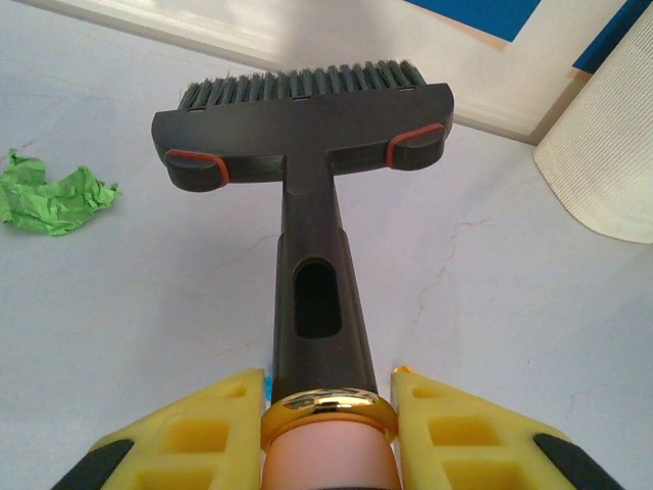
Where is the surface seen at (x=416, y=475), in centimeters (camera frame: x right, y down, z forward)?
(1.4, 3.6, 6.3)

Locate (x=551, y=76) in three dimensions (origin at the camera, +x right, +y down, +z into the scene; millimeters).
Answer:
(362, -271, 640)

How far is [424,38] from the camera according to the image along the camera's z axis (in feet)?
1.868

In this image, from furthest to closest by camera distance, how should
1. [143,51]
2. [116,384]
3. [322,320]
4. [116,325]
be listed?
[143,51], [116,325], [116,384], [322,320]

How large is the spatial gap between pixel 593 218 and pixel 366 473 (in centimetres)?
64.0

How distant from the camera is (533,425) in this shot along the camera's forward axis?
69 millimetres

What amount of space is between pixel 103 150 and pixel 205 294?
0.556ft

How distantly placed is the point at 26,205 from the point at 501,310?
1.378 feet

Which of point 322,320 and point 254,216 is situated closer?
point 322,320

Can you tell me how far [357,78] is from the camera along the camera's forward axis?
21.1cm

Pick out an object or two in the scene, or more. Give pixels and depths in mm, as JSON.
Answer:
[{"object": "dark brush", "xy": [303, 123], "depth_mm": 177}, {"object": "green scrap", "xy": [51, 199], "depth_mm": 284}, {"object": "pale translucent waste bin", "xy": [602, 153], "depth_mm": 541}]

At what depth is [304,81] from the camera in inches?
8.39

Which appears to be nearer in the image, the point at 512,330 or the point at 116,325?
the point at 116,325

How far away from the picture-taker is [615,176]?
0.534 meters

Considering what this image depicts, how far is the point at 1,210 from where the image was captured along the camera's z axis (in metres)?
0.271

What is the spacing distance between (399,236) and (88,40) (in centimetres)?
40.7

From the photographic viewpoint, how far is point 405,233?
1.410 feet

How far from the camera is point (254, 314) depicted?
1.004ft
